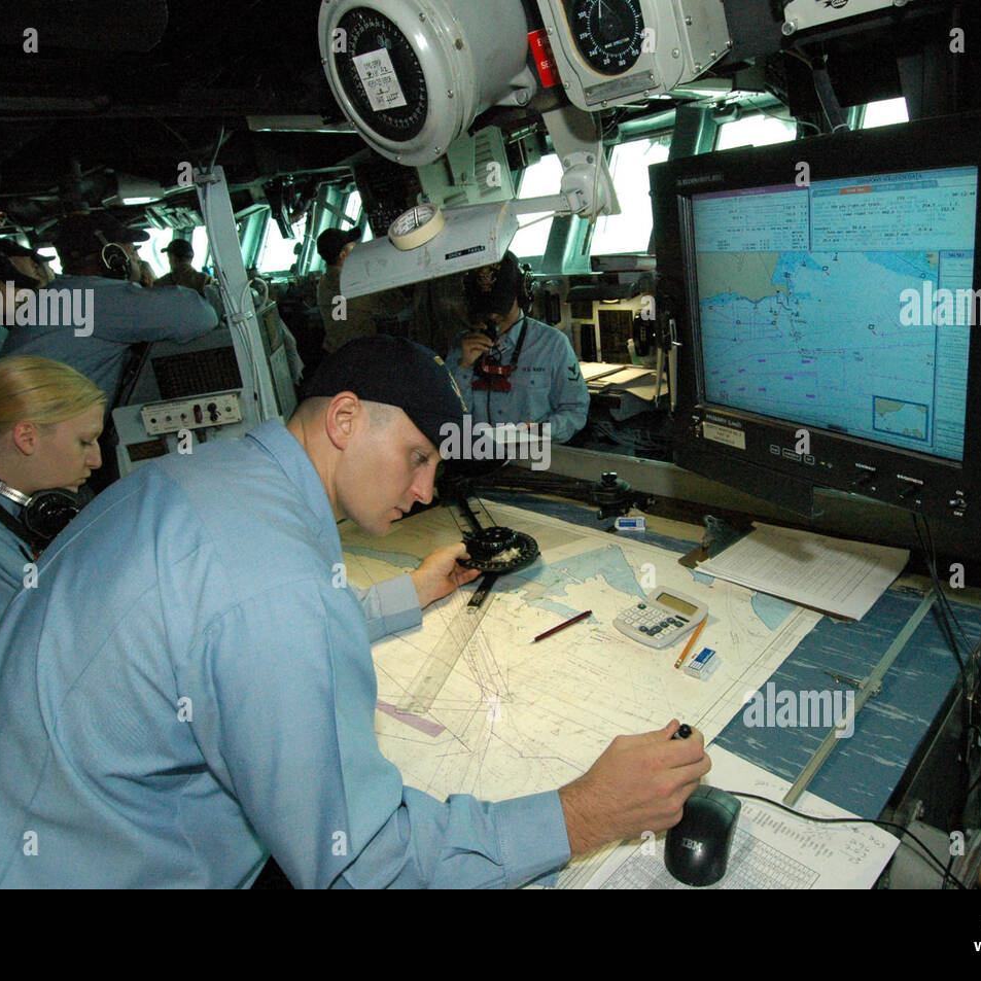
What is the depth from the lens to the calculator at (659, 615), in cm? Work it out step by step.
Edge pixels: (613, 623), (706, 608)
True size across the view ≈ 19.6 cm
Size in the image = √((706 − 613)² + (623 − 608)²) = 94 px
Focal length ≈ 700 px
Distance from the camera = focal length × true size ÷ size in the image = 700 × 19.6 ÷ 94 = 146.0 cm
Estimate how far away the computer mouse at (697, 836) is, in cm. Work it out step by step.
Edge pixels: (711, 786), (688, 886)
True size across the view ≈ 13.4 cm
Size in the image = √((711 − 688)² + (886 − 786)²) = 103 px
Distance from the camera = focal length × true size ÷ size in the image = 700 × 13.4 ÷ 103 = 91.1 cm
